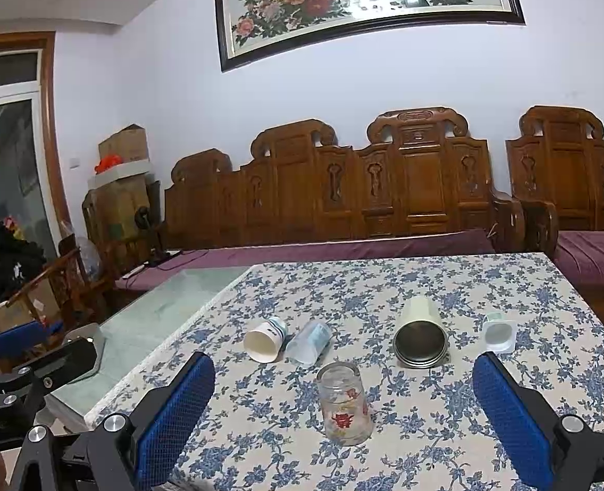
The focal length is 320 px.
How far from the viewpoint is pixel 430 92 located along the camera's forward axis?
4.673ft

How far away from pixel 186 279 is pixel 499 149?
158.6 centimetres

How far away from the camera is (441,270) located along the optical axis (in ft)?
2.69

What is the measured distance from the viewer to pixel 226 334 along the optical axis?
713 millimetres

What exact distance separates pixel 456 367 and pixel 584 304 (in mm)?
373

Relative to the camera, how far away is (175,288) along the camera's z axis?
3.612 feet

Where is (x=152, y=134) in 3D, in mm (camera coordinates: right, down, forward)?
(-1185, -870, 2206)

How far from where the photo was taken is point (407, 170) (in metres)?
1.53

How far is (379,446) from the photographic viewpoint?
34.3cm

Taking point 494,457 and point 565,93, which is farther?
point 565,93

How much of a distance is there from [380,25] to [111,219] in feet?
6.79

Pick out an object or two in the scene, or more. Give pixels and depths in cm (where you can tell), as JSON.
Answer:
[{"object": "small white cup", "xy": [499, 331], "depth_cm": 44.6}, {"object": "floral tablecloth", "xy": [397, 462], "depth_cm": 31.2}, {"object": "white paper cup", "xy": [265, 339], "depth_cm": 57.2}, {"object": "cream steel-lined tumbler", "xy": [421, 335], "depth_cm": 49.0}, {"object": "clear plastic cup", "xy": [309, 341]}]

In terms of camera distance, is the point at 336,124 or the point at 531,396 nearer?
the point at 531,396

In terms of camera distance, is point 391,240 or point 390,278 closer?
point 390,278

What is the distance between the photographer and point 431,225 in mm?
1502

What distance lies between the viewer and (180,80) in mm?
1977

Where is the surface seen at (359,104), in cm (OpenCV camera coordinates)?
(28.8, -76.4, 159.2)

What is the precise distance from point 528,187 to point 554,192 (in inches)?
5.90
